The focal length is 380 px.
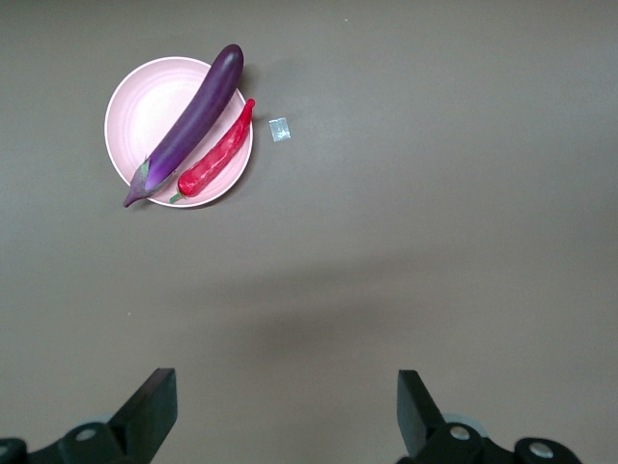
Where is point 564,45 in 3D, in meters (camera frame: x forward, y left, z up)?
(0.518, -0.353, 0.266)

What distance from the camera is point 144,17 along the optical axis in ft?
1.66

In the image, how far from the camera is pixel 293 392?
56.8 centimetres

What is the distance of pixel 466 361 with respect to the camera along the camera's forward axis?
0.57 metres

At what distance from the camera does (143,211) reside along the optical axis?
0.54 m

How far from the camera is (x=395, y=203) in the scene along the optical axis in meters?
0.54

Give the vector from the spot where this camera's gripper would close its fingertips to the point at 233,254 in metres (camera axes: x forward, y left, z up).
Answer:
(0.379, 0.104, 0.036)

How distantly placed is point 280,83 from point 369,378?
0.45 meters

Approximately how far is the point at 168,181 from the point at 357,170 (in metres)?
0.26

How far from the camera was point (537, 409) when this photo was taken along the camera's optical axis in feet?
1.90

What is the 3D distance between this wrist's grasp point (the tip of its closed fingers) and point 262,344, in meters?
0.41

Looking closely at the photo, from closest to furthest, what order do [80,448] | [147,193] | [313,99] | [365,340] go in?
[80,448] → [147,193] → [313,99] → [365,340]

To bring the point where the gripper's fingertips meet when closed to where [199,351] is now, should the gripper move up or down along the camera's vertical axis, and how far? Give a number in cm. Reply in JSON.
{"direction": "down", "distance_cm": 11.0}

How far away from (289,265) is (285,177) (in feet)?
0.42

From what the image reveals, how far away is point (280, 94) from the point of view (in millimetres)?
521

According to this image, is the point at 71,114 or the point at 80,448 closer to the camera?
the point at 80,448

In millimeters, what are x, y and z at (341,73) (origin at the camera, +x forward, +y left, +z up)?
(519, -41, 226)

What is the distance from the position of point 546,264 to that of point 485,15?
365mm

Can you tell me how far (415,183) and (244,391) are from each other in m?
0.40

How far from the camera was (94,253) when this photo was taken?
1.771ft

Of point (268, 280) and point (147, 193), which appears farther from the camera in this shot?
point (268, 280)

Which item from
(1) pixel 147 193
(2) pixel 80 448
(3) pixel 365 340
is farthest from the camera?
(3) pixel 365 340

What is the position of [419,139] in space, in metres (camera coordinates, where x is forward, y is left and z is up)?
(0.530, -0.153, 0.137)

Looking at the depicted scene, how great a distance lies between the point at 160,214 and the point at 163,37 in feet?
0.80

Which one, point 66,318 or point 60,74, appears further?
point 66,318

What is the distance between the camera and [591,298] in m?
0.56

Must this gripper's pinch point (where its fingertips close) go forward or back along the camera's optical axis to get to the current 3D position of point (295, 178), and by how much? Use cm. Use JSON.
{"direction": "forward", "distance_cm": 36.9}
